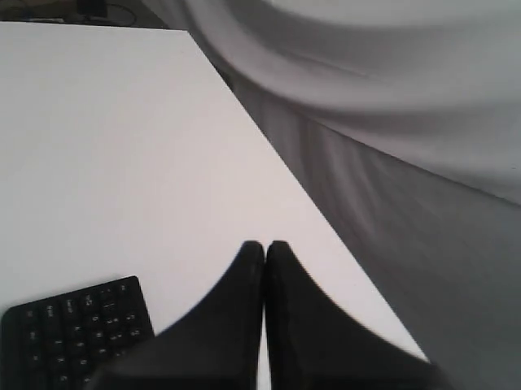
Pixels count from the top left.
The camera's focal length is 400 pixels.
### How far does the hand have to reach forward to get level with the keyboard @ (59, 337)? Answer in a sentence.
The axial distance from the jaws to the keyboard @ (59, 337) is 23.7 cm.

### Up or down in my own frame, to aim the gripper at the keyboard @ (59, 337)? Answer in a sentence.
To aim directly at the keyboard @ (59, 337), the end effector must shift, in its own frame, down.

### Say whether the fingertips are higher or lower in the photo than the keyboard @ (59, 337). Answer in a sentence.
The fingertips are higher in the photo.

